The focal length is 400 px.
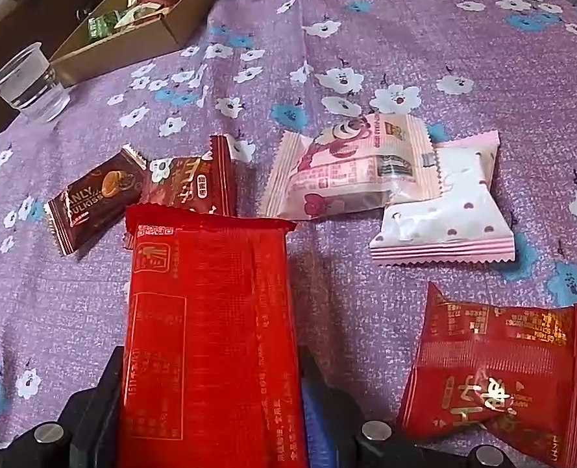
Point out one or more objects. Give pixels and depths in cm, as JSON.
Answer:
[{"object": "floral tablecloth", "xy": [459, 80], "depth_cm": 19.4}]

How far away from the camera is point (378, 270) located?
0.494 feet

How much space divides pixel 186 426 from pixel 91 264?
15.0cm

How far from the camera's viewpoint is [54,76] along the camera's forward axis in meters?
0.347

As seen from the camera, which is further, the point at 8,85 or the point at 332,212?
the point at 8,85

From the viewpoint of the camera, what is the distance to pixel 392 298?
0.469 ft

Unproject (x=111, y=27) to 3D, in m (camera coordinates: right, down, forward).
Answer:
(-0.205, -0.260, 0.410)

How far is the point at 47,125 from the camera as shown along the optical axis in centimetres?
33.8

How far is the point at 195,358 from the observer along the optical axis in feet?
0.327

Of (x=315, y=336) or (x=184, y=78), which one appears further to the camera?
(x=184, y=78)

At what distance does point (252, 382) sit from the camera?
9.8 centimetres

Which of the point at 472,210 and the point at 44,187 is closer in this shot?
the point at 472,210

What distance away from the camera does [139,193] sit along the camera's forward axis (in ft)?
0.729

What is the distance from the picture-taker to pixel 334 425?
0.081 m

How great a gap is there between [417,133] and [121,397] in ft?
0.483

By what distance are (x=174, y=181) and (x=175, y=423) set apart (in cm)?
13.1

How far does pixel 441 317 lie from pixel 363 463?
0.185 feet

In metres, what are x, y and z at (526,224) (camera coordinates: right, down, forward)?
(0.096, -0.005, 0.140)
